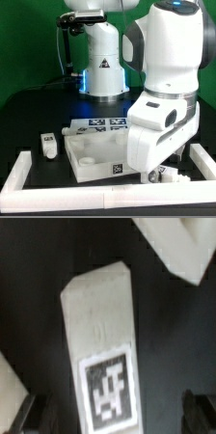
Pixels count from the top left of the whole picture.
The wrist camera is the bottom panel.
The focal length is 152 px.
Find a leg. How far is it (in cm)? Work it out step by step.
Position in the image: (99, 324)
Edge pixels: (70, 352), (135, 347)
Apparent size = sqrt((135 - 70)^2 + (352 - 347)^2) = 65 px
Real size: about 3.0 cm
Distance = focal length * real size / apparent size = 152 * 3.0 / 65 = 7.0 cm
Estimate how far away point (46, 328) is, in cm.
9.6
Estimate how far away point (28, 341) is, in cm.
9.6
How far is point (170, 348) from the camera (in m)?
0.101
